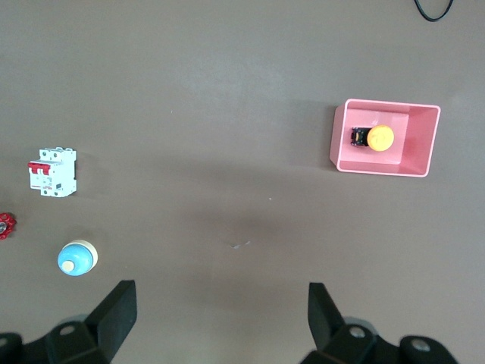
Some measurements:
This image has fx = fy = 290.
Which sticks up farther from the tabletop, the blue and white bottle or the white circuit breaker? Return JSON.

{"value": "white circuit breaker"}

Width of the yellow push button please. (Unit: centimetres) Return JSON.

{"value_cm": 3.9}

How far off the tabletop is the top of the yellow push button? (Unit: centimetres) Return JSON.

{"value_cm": 8.1}

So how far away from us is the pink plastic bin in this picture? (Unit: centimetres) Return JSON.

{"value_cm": 48.5}

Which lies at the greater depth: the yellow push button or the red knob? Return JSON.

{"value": "red knob"}

